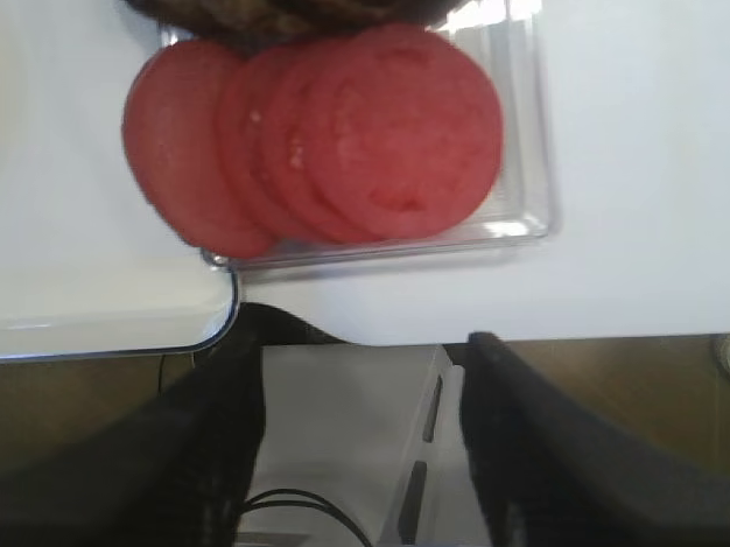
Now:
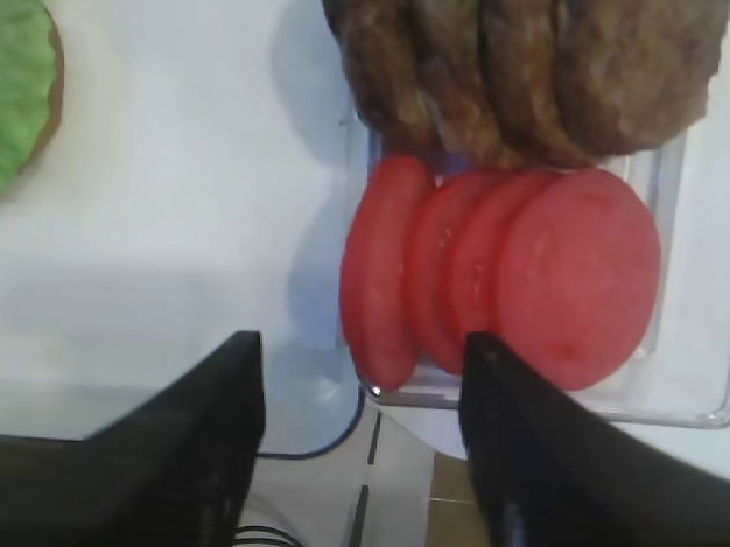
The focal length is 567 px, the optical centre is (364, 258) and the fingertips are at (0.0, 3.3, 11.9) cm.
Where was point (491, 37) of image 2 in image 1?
out of view
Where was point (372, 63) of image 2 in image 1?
out of view
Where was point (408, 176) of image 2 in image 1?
[203, 57]
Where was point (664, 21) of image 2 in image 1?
out of view
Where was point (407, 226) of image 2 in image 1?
[215, 104]
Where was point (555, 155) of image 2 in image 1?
[328, 9]
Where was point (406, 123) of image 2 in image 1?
[166, 2]
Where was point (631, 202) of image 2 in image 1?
[445, 51]
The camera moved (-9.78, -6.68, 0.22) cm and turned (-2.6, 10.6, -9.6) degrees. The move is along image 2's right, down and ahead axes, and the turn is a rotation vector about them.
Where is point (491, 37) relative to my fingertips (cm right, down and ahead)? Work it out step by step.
In image 1: out of view, so can't triangulate
Depth by eye ≈ 16.8 cm
Right of the camera = (x − centre x) × depth ÷ focal length = (491 − 364) × 16.8 ÷ 567 = 3.8 cm
Down from the camera = (y − centre y) × depth ÷ focal length = (37 − 258) × 16.8 ÷ 567 = -6.5 cm
From the fingertips = (right, down, depth) − fingertips = (3.8, -6.5, 16.8) − (0.0, 3.3, 11.9) = (3.8, -9.8, 4.9) cm
Is that point where the fingertips would close? no
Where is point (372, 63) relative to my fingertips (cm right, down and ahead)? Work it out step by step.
In image 1: out of view, so can't triangulate
Depth by eye ≈ 16.3 cm
Right of the camera = (x − centre x) × depth ÷ focal length = (372 − 364) × 16.3 ÷ 567 = 0.2 cm
Down from the camera = (y − centre y) × depth ÷ focal length = (63 − 258) × 16.3 ÷ 567 = -5.6 cm
From the fingertips = (right, down, depth) − fingertips = (0.2, -5.6, 16.3) − (0.0, 3.3, 11.9) = (0.2, -8.9, 4.4) cm
Is that point where the fingertips would close? no
